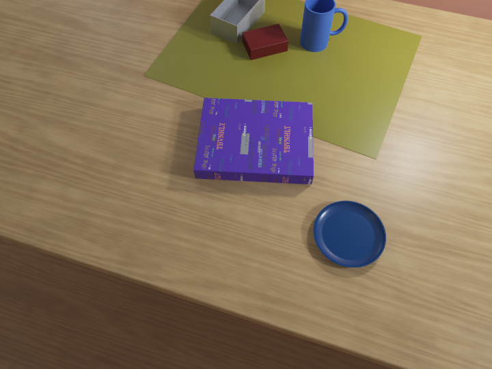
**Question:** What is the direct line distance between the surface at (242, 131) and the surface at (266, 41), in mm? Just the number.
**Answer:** 264

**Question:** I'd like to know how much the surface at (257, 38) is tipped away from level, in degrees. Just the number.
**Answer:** 0

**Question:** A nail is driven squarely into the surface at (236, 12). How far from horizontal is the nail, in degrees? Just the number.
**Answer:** 89

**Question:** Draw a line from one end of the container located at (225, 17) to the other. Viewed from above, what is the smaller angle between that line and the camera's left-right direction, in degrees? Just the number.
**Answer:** 59

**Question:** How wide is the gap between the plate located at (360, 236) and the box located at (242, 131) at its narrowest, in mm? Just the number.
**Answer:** 56

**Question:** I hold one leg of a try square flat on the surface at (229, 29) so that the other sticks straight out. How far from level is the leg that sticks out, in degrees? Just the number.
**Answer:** 0

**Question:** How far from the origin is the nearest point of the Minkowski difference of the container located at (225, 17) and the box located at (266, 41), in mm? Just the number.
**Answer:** 8

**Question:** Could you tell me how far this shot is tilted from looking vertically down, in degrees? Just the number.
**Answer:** 29

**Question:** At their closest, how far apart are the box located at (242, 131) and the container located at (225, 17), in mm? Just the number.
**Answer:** 199

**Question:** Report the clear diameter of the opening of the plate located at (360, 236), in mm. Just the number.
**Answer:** 126

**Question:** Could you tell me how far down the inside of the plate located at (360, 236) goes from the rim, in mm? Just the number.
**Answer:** 10

